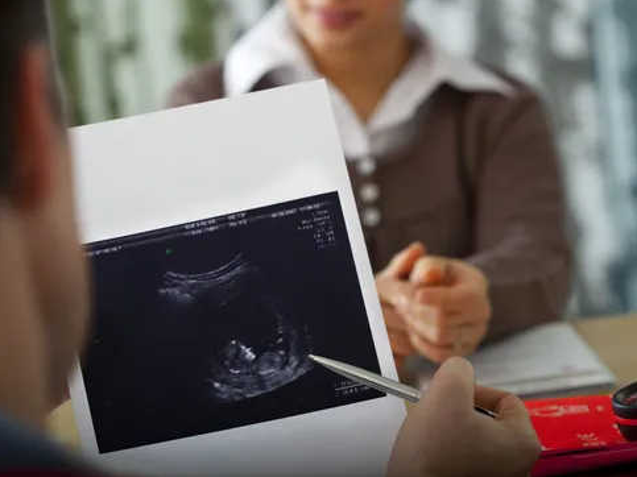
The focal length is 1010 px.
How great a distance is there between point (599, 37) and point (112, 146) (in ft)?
5.49

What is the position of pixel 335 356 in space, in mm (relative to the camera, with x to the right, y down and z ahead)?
(12, 81, 700)

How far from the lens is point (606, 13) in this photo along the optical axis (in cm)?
215

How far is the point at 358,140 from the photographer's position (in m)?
1.41

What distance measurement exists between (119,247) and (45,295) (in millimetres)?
316

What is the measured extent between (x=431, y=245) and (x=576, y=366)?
1.59 feet

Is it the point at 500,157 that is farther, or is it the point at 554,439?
the point at 500,157

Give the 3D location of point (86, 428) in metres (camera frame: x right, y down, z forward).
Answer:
(-0.16, 0.13, 0.68)

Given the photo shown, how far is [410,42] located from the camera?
1.52 metres

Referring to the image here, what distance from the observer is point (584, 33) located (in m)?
2.16

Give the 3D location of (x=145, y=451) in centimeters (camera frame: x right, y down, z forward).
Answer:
(-12, 14, 68)

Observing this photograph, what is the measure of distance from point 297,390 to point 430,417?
0.64ft

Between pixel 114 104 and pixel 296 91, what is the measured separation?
1.54 m

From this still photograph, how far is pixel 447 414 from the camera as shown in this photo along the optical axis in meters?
0.51

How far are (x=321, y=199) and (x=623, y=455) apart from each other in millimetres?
263

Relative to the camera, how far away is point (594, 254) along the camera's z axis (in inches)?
87.8

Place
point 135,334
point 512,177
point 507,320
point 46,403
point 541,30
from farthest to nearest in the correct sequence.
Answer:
point 541,30 > point 512,177 > point 507,320 > point 135,334 > point 46,403

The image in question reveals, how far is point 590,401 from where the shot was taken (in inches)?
31.7

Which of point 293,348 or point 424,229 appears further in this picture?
point 424,229

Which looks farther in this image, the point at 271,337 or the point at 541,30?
the point at 541,30

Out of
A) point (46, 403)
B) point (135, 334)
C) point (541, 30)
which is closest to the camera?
point (46, 403)

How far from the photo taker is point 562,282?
1274 millimetres

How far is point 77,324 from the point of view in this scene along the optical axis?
1.32 feet
